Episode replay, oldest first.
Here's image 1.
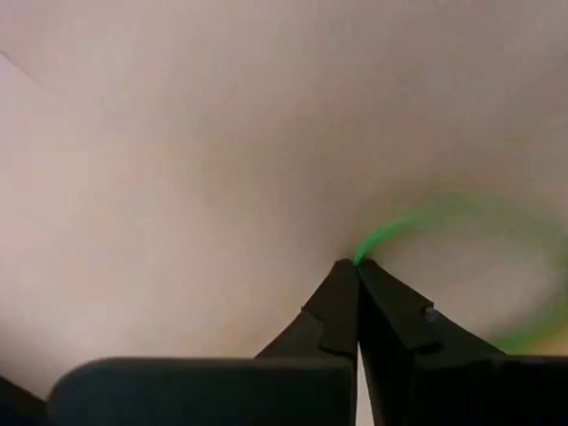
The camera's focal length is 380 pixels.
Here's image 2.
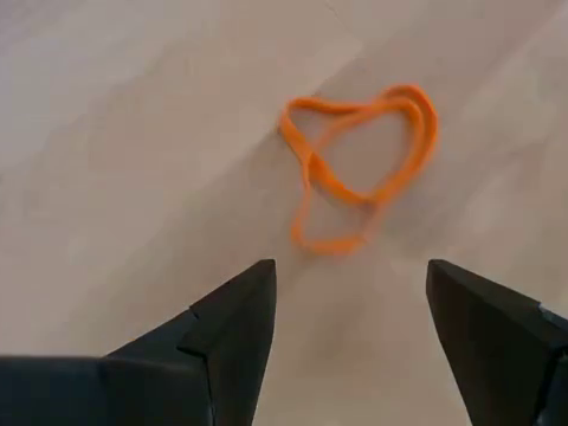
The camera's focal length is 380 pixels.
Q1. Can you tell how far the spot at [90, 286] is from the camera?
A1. 13.7 centimetres

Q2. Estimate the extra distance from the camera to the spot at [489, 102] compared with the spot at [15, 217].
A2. 3.1 centimetres

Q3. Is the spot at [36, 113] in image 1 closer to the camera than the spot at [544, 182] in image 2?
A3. yes

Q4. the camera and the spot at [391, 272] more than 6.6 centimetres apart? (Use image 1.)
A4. yes

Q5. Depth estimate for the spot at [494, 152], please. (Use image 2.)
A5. 16.5 centimetres

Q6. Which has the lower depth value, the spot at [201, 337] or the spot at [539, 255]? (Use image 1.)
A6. the spot at [539, 255]

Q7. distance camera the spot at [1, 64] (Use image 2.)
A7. 13.9 centimetres

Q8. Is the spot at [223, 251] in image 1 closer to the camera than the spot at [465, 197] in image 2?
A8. yes

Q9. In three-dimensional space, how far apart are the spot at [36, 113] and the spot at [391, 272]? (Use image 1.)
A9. 10.6 centimetres

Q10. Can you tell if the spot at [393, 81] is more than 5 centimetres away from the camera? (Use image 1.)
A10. yes

